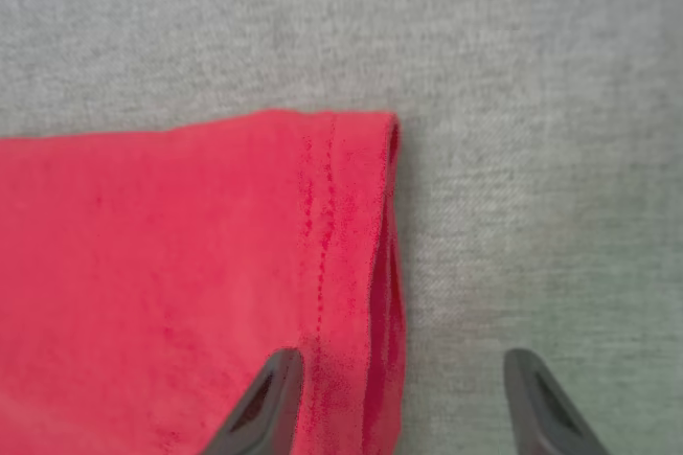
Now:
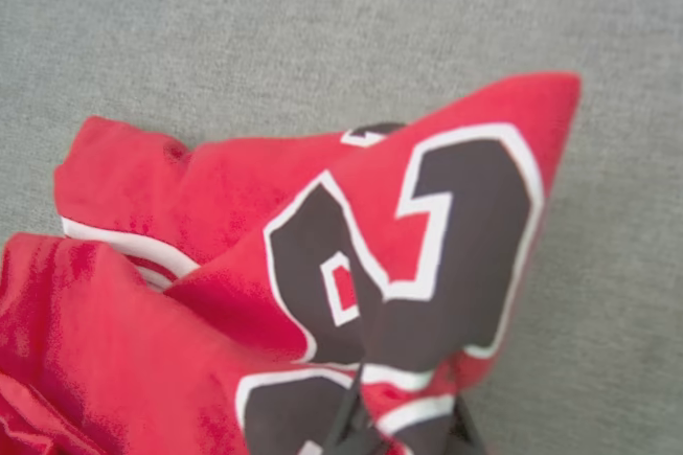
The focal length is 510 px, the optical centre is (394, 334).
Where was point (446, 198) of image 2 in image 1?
moved
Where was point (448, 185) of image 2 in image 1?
moved
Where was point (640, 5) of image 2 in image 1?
out of view
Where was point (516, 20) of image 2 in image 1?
out of view
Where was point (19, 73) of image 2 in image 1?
out of view
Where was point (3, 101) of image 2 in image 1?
out of view
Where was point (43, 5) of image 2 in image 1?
out of view
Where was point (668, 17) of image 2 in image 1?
out of view
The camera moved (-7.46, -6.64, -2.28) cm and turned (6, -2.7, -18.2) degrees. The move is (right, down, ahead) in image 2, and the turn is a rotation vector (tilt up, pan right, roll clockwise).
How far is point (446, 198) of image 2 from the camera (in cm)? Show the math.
In image 1: it moved, so can't triangulate
Depth ≈ 7.5 cm
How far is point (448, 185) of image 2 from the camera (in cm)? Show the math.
In image 1: it moved, so can't triangulate
Depth ≈ 7.6 cm
